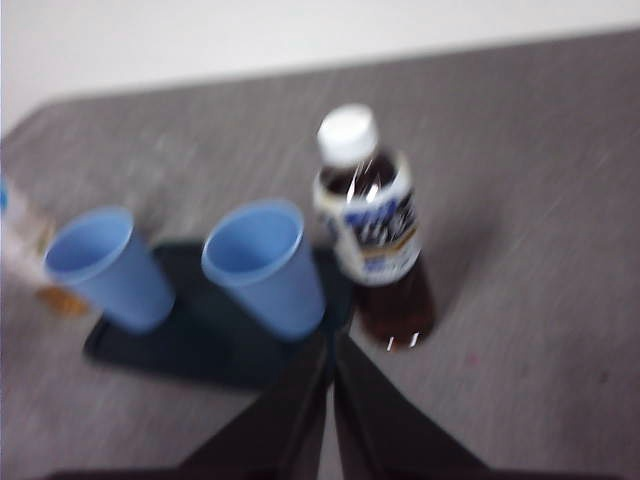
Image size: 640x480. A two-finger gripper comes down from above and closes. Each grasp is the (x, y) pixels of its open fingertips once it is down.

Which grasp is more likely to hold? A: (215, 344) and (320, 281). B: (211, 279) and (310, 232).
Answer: B

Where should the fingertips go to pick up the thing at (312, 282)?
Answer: [[213, 288], [311, 235]]

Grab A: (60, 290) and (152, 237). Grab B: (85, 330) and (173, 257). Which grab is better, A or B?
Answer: A

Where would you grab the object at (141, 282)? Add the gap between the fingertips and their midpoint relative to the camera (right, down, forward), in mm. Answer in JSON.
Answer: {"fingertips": [[63, 297], [147, 231]], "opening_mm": 90, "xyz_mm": [-202, 22, 414]}

